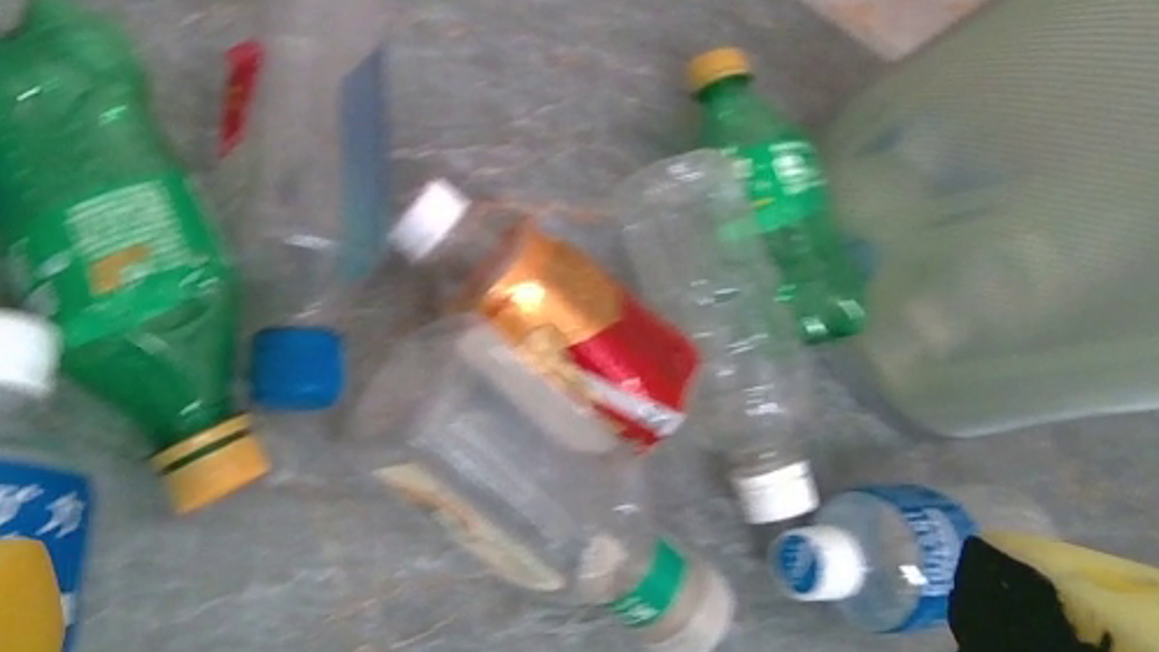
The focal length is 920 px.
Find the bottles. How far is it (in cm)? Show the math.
Pixel: (103, 231)
Edge pixels: (11, 29), (223, 492)
Apparent span = √((223 - 11)² + (492 - 29)²) = 509 px
Real span ≈ 15.3 cm
Distance = focal length × real span / apparent span = 920 × 15.3 / 509 = 27.7 cm
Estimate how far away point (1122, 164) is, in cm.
35.6
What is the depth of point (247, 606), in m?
0.298
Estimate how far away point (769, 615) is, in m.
0.412
